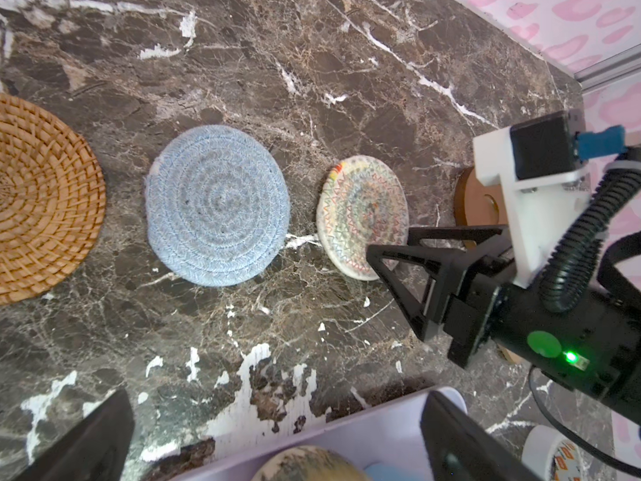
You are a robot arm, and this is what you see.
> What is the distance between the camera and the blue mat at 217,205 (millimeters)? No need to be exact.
199 mm.
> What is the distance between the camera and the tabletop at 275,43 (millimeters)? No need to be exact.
244 mm.
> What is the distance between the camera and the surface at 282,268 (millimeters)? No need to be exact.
232 mm.
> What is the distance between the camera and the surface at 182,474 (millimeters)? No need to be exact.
172 mm.
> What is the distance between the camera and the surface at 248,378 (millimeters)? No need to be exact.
209 mm.
